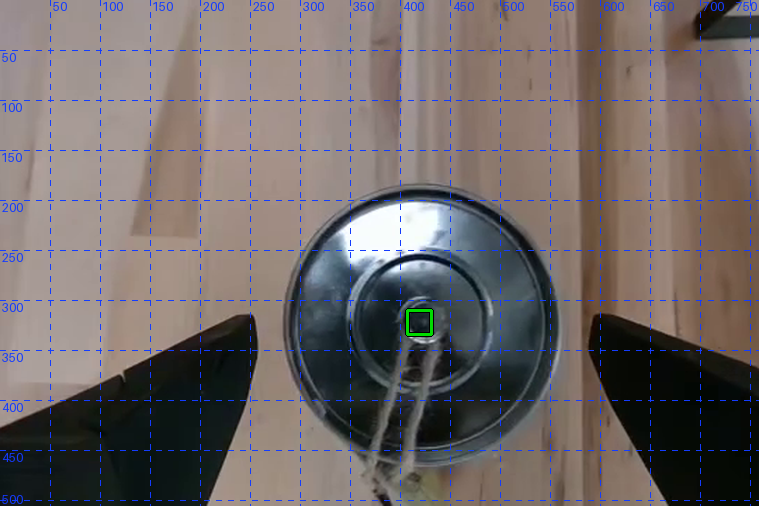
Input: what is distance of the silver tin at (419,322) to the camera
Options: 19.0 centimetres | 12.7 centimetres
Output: 12.7 centimetres
